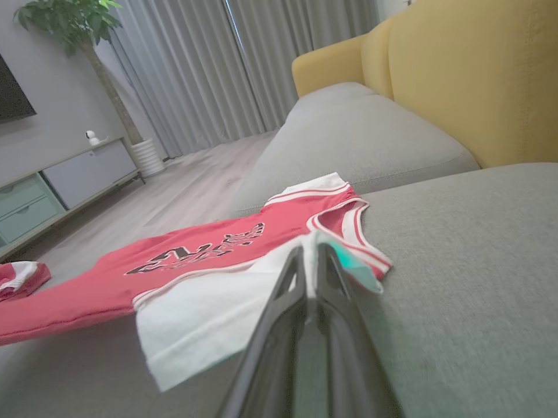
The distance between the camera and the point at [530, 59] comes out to 0.4 meters.
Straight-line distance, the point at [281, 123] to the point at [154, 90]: 1.6 meters.
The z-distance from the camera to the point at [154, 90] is 3.8 meters.
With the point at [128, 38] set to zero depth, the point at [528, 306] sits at -3.4 meters.
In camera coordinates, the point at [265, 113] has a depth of 3.7 meters.
